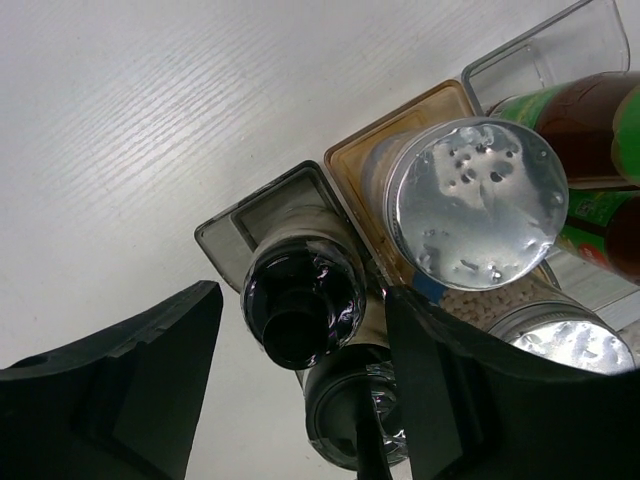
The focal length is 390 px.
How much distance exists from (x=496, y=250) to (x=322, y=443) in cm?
12.7

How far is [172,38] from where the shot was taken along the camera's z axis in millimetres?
249

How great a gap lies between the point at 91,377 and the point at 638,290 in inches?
13.88

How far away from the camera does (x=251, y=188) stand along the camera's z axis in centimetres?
27.3

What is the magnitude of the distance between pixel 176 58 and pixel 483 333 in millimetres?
251

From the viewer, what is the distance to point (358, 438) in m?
0.16

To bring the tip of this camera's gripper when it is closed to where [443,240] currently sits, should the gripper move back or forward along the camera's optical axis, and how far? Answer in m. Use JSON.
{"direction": "back", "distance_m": 0.023}

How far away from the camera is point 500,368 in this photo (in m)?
0.07

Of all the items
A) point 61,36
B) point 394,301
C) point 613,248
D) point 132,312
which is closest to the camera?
point 394,301

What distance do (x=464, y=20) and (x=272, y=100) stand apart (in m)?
0.13

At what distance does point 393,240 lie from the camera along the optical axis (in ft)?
0.43

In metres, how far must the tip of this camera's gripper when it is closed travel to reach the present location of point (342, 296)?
0.03

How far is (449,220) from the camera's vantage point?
12.5cm

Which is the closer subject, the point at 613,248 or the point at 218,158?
the point at 613,248

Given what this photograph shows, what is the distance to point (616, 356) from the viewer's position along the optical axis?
0.449 ft

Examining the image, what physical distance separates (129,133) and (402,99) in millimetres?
185

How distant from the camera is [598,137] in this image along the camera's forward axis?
0.481 ft

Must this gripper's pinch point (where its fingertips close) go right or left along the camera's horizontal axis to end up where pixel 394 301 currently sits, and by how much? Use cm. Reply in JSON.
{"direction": "right", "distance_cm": 3.2}

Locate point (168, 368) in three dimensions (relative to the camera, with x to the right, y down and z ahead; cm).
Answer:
(-3.7, 3.1, 9.8)

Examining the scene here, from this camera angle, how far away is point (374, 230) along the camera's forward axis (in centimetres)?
22.6

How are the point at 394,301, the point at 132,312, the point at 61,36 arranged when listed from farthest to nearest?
the point at 132,312 > the point at 61,36 > the point at 394,301

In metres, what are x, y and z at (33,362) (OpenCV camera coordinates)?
(-0.053, 0.022, 0.072)

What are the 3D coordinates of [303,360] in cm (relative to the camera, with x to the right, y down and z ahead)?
(-0.5, 4.4, 14.9)

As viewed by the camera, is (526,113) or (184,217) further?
(184,217)

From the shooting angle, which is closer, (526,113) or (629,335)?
(526,113)

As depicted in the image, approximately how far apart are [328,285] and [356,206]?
65mm

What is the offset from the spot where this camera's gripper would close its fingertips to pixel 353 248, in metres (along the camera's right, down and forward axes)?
(0.025, -0.016, 0.054)
